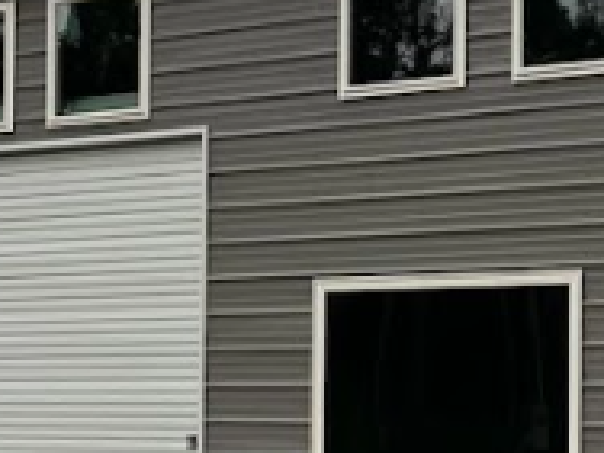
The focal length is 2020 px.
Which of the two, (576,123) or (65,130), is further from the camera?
(65,130)

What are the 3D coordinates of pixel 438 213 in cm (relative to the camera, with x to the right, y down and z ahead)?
(74, -7, 1091)

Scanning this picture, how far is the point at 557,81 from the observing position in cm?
1055

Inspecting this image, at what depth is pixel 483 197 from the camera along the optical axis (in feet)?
35.3

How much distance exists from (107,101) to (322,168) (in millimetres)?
1703

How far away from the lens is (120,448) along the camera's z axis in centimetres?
1226

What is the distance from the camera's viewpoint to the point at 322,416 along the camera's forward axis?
11229 mm

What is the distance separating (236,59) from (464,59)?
1.55 metres

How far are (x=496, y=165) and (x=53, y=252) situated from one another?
3.28 metres

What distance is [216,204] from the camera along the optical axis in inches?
466

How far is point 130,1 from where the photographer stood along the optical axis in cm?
1232

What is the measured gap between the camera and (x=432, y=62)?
11029 mm

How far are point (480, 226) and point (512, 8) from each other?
46.0 inches

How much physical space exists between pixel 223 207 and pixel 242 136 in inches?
16.9

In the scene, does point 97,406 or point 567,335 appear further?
point 97,406

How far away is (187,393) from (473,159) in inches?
93.4

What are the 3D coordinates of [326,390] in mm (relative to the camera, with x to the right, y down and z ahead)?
(134, 909, 11208)

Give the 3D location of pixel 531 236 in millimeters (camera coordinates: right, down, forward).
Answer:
(1198, 50, 10548)

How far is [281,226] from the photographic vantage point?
11529 mm

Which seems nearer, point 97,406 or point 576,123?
point 576,123

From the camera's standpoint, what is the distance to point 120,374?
12.3 metres
